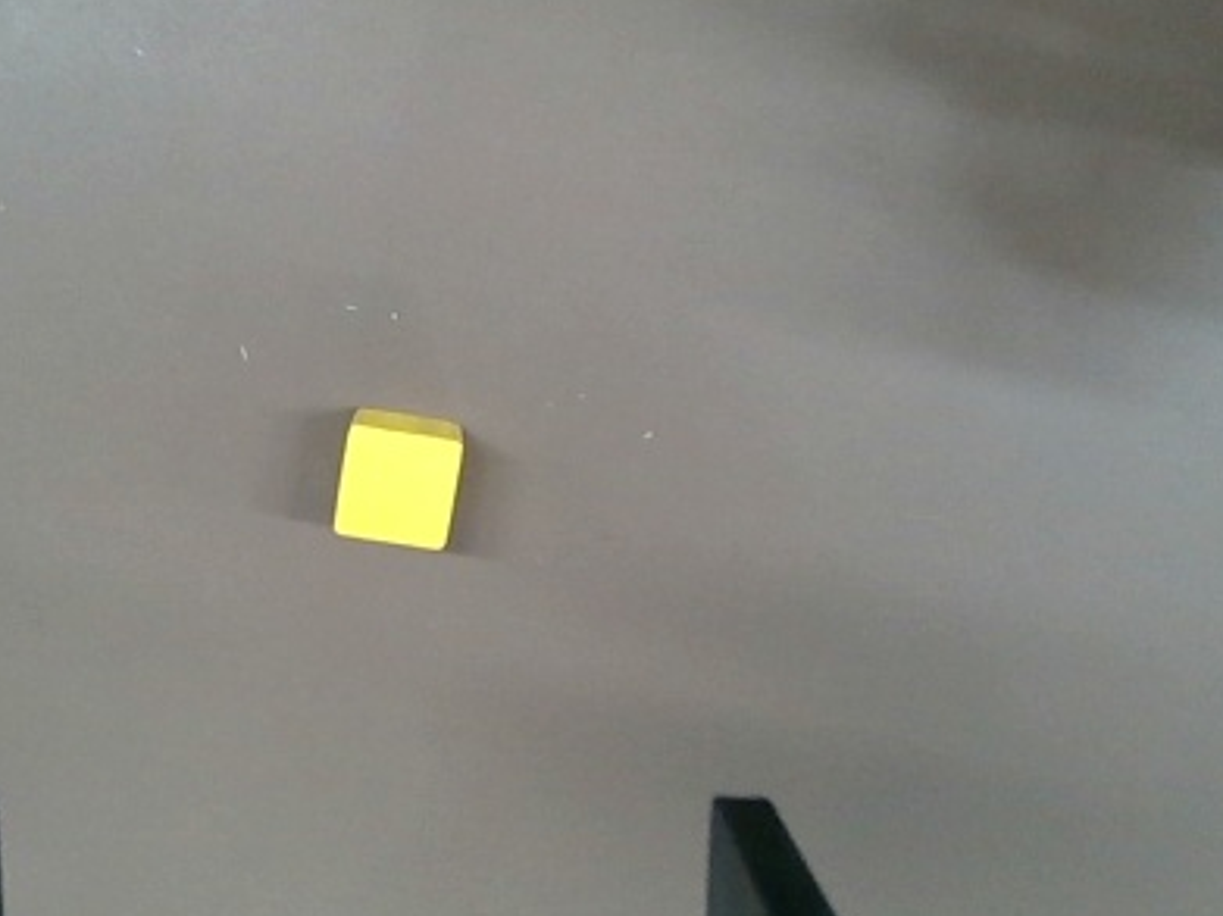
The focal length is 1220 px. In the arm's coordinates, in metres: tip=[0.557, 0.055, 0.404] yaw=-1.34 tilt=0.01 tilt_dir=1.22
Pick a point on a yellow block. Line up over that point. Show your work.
Yellow block: at (398, 473)
Where the gripper would land: (422, 431)
Gap right in the image: about -0.011 m
Gap up in the image: about -0.016 m
Image right, in the arm's axes = (cos(yaw), sin(yaw)) = (cos(-1.34), sin(-1.34)) = (0.229, -0.973)
Image up, in the arm's axes = (-sin(yaw), cos(yaw)) = (0.973, 0.229)
Move = gap right * image right + gap up * image up = -0.011 * (0.229, -0.973) + (-0.016) * (0.973, 0.229) = (-0.018, 0.007) m
Goal = tip + move = (0.557, 0.055) + (-0.018, 0.007) = (0.539, 0.062) m
Distance to move = sqrt((-0.018)^2 + 0.007^2) = 0.019 m
Already lined up (within 0.02 m)? 0.019 < 0.02, so yes
